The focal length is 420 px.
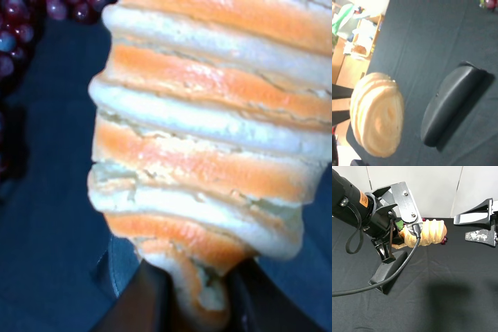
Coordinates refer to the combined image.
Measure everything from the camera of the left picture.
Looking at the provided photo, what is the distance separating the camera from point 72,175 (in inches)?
13.97

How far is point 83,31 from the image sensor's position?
37.2cm

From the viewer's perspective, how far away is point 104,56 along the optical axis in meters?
0.362

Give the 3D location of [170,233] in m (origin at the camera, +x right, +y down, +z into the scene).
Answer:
(0.001, 0.014, 0.087)

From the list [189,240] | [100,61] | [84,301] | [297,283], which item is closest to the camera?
[189,240]

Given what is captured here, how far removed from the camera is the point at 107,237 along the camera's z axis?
0.337 metres

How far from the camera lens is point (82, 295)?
33.7 centimetres

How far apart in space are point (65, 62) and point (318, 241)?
254 mm

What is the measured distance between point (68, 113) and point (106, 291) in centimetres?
15.2

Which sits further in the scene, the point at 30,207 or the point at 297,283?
the point at 30,207

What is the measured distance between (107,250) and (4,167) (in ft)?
0.339

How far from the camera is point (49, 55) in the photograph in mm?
379

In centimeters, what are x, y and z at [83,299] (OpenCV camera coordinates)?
(-6.4, 10.5, 33.5)

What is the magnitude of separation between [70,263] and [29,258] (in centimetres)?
3.8

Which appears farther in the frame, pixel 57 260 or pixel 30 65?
pixel 30 65

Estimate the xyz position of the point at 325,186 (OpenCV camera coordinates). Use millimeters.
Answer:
(112, 14, 294)

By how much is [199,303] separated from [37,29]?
357mm

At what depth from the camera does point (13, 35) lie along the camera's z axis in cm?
37.3

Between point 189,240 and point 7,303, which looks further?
point 7,303

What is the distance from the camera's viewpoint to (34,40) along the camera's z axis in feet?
1.266

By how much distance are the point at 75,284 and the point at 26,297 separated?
4.6 cm

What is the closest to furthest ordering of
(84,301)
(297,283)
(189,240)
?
(189,240), (297,283), (84,301)

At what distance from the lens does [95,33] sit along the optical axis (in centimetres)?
36.8
